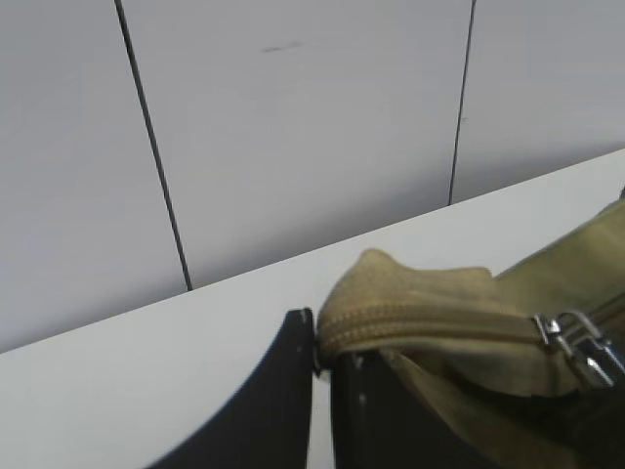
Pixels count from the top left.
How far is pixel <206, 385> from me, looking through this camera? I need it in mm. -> 400
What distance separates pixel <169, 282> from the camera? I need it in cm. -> 51.7
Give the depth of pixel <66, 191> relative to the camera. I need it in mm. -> 423
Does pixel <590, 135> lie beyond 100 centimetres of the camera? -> no
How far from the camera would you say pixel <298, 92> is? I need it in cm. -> 48.7
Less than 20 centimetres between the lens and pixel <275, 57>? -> no
